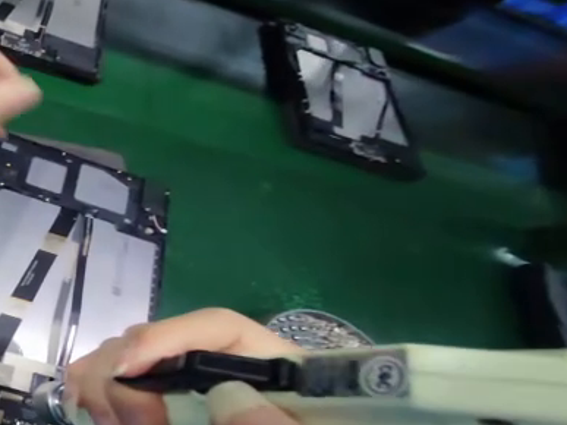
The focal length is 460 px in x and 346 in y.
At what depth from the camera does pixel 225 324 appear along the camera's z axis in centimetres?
17.5

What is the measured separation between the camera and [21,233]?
0.927ft

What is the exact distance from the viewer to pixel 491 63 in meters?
1.200

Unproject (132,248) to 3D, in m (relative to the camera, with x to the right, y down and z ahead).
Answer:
(-0.073, 0.032, 0.348)

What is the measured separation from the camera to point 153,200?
383mm

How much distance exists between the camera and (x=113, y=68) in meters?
0.460

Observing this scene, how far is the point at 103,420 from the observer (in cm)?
16.6

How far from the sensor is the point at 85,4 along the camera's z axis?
1.548 feet

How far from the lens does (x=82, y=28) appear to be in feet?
1.471

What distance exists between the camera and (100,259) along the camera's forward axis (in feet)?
1.056

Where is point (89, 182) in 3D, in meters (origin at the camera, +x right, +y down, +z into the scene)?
(-0.101, -0.029, 0.348)
